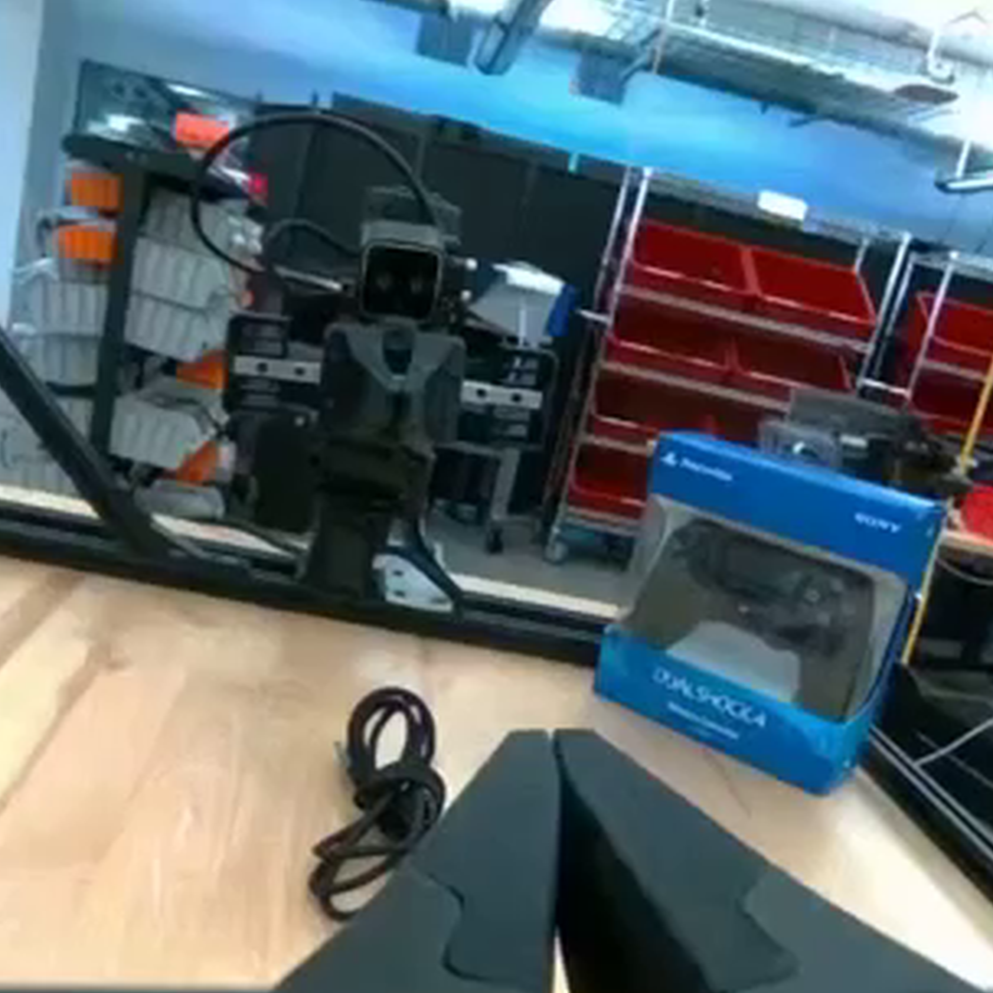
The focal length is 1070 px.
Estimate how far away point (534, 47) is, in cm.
447.8
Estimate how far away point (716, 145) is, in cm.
458.0
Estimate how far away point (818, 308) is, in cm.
370.9
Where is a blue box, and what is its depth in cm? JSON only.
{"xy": [782, 550], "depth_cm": 64.3}
